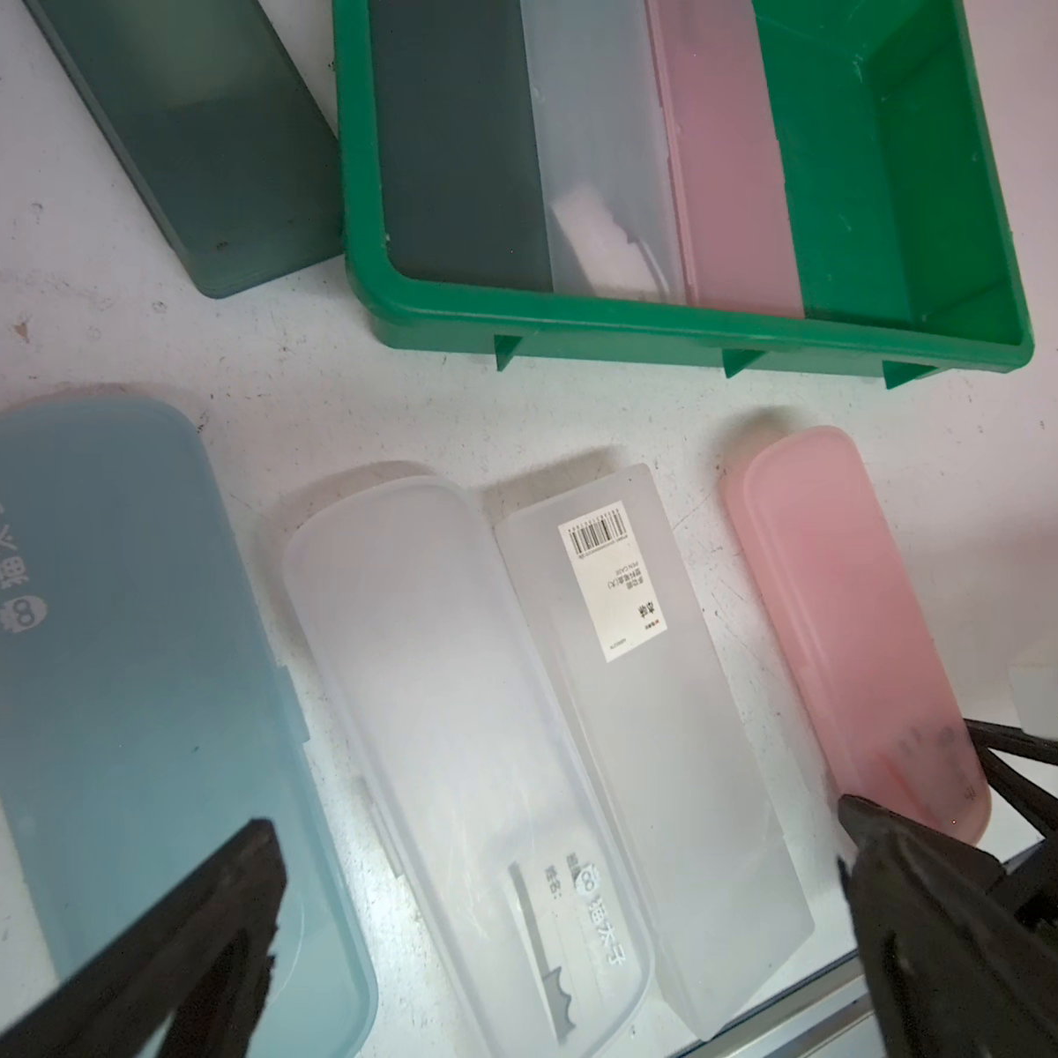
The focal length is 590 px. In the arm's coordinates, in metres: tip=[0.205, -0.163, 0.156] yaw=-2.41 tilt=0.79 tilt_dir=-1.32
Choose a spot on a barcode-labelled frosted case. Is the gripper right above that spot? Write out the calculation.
Barcode-labelled frosted case: pixel (643, 713)
Where the gripper would land: (409, 745)
Gap right in the image ≈ 0.092 m
Gap up in the image ≈ 0.007 m
Image right, in the arm's axes = (cos(yaw), sin(yaw)) = (cos(-2.41), sin(-2.41)) = (-0.744, -0.668)
Image up, in the arm's axes = (-sin(yaw), cos(yaw)) = (0.668, -0.744)
Move = gap right × image right + gap up × image up = 0.092 × (-0.744, -0.668) + 0.007 × (0.668, -0.744) = (-0.064, -0.067) m
Target = tip + move = (0.205, -0.163) + (-0.064, -0.067) = (0.141, -0.230) m
Distance to move = √((-0.064)² + (-0.067)²) = 0.093 m
Lined up (within 0.02 m)? 0.093 ≥ 0.02, so no
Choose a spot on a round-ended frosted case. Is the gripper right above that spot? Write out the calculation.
Round-ended frosted case: pixel (450, 733)
Where the gripper would land: (409, 745)
Gap right in the image ≈ 0.015 m
Gap up in the image ≈ 0.003 m
Image right, in the arm's axes = (cos(yaw), sin(yaw)) = (cos(-2.41), sin(-2.41)) = (-0.744, -0.668)
Image up, in the arm's axes = (-sin(yaw), cos(yaw)) = (0.668, -0.744)
Move = gap right × image right + gap up × image up = 0.015 × (-0.744, -0.668) + 0.003 × (0.668, -0.744) = (-0.009, -0.012) m
Target = tip + move = (0.205, -0.163) + (-0.009, -0.012) = (0.196, -0.175) m
Distance to move = √((-0.009)² + (-0.012)²) = 0.015 m
Lined up (within 0.02 m)? 0.015 < 0.02, so yes
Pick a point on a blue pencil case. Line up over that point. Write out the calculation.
Blue pencil case: pixel (120, 697)
Where the gripper would land: (409, 745)
Gap right in the image ≈ -0.087 m
Gap up in the image ≈ 0.019 m
Image right, in the arm's axes = (cos(yaw), sin(yaw)) = (cos(-2.41), sin(-2.41)) = (-0.744, -0.668)
Image up, in the arm's axes = (-sin(yaw), cos(yaw)) = (0.668, -0.744)
Move = gap right × image right + gap up × image up = -0.087 × (-0.744, -0.668) + 0.019 × (0.668, -0.744) = (0.077, 0.044) m
Target = tip + move = (0.205, -0.163) + (0.077, 0.044) = (0.282, -0.119) m
Distance to move = √(0.077² + 0.044²) = 0.089 m
Already lined up (within 0.02 m)? 0.089 ≥ 0.02, so no
